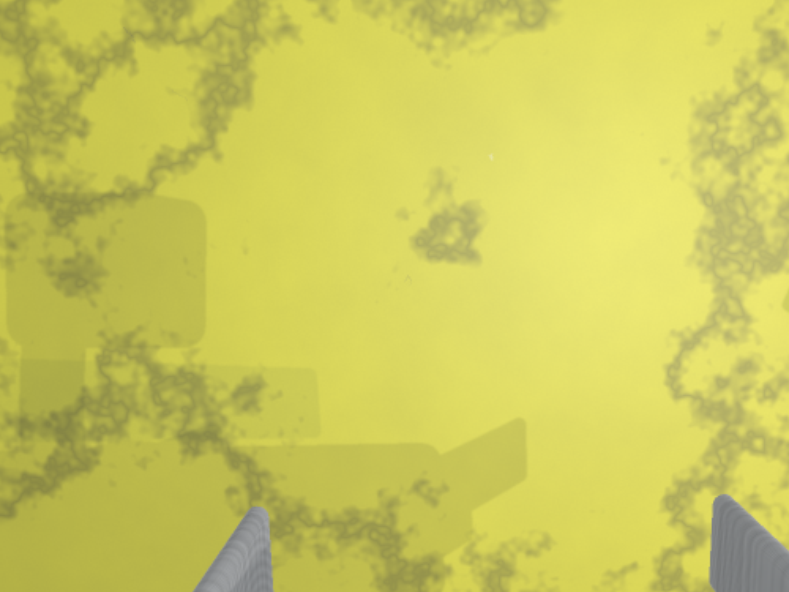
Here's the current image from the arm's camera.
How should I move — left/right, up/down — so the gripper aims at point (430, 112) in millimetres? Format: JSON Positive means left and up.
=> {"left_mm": 16, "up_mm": 114}
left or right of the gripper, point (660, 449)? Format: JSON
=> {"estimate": "right"}
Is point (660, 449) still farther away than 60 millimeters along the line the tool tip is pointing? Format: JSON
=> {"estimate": true}
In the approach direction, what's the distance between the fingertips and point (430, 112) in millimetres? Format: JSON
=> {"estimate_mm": 105}
